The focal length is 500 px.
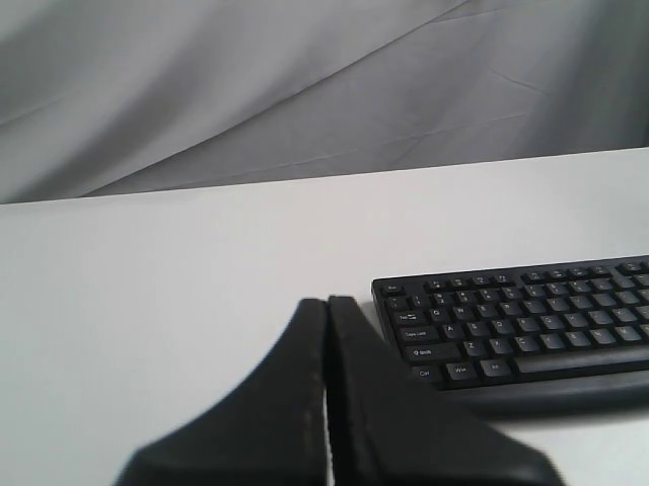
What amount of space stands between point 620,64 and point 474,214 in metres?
0.641

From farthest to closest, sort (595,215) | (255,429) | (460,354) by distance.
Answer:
(595,215) → (460,354) → (255,429)

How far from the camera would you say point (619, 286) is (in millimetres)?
391

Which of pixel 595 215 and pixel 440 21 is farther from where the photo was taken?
pixel 440 21

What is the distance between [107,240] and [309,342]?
0.507 m

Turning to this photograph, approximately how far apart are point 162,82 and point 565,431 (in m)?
0.772

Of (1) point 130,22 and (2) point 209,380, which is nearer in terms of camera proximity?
(2) point 209,380

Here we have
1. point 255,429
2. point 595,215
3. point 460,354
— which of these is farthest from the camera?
point 595,215

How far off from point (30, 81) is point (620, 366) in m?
0.852

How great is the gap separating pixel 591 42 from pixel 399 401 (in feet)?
3.471

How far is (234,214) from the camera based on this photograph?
0.581 m

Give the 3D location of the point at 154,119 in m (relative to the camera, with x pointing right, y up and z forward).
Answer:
(-0.295, 0.177, 0.882)

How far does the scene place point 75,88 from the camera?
2.670 feet

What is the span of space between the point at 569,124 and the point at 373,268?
748 millimetres

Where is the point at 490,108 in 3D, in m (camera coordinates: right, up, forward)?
(0.334, 0.223, 1.001)

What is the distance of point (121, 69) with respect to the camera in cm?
81.7

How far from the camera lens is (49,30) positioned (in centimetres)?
75.5

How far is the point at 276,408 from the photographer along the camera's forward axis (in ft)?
0.228

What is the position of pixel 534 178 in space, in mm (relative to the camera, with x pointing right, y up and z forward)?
(261, 52, 618)

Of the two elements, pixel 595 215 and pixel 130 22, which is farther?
pixel 130 22

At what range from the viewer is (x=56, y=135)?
838mm

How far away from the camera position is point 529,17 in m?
0.914

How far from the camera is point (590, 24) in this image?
92.2 cm
